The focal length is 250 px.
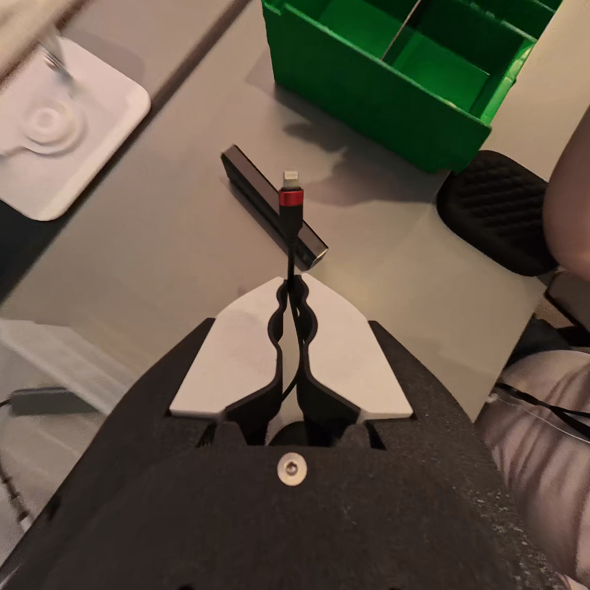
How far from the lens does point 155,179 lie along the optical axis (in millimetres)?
330

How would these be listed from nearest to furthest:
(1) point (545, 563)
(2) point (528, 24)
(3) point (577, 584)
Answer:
(3) point (577, 584), (1) point (545, 563), (2) point (528, 24)

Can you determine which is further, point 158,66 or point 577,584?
point 158,66

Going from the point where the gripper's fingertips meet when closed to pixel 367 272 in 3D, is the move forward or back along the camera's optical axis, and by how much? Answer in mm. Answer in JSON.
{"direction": "forward", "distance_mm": 188}

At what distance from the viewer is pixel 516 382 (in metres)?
0.405

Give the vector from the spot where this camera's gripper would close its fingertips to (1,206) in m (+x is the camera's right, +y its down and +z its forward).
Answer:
(-0.374, -0.105, 0.172)

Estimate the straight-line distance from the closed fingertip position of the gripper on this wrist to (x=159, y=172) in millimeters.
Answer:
303

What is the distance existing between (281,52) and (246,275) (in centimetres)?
27.4

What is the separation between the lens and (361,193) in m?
0.343

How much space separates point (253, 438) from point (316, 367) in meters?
0.275

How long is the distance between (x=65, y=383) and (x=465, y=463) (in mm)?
273

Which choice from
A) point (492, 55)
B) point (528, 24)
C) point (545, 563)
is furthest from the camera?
point (492, 55)

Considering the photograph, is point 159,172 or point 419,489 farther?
point 159,172

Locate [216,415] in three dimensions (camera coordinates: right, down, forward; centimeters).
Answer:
(-2.0, 3.0, 6.2)

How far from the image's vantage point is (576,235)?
278mm

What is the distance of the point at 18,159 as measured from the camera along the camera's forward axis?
31.9 cm

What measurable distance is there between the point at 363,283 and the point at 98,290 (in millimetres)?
340

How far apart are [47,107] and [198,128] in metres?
0.189

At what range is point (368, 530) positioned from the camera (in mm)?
42

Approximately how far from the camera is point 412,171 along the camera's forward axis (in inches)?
13.76

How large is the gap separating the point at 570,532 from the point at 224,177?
564 millimetres

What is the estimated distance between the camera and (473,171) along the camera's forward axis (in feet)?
1.095

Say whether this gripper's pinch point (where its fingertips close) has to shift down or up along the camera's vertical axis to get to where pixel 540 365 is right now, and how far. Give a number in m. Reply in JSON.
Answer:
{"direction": "down", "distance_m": 0.123}

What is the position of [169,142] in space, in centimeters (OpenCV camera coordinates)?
(-17.1, -20.7, 33.6)

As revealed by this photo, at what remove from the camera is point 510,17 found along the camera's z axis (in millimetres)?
313

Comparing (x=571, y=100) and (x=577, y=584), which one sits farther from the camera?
(x=571, y=100)

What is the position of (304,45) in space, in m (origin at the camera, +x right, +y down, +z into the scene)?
(0.010, -0.279, 0.277)
